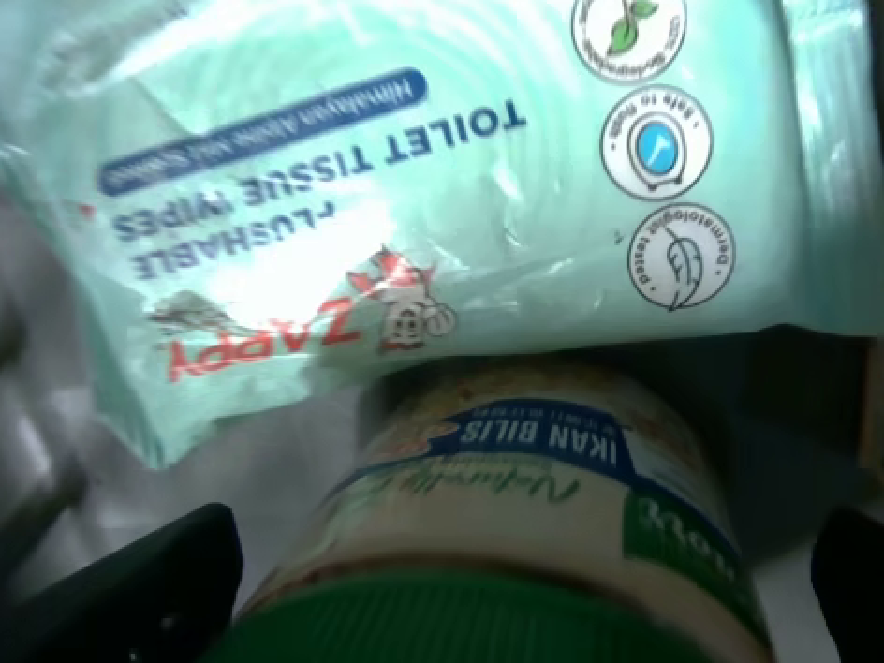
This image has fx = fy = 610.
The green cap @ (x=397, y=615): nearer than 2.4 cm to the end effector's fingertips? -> Nope.
